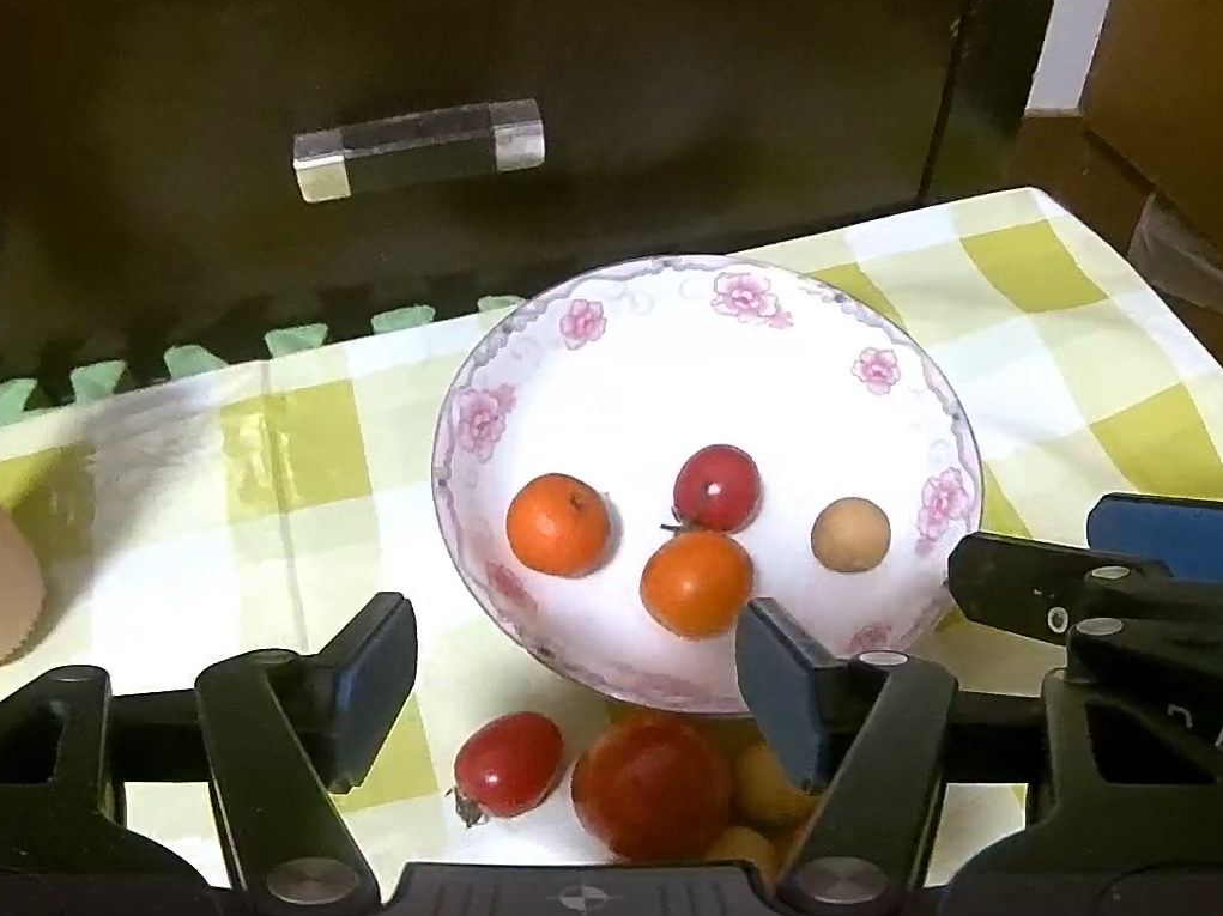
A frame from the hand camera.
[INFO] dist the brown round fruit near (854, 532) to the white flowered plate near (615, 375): 4.2 inches
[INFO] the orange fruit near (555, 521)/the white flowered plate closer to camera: The orange fruit
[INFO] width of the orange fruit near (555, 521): 1.2 inches
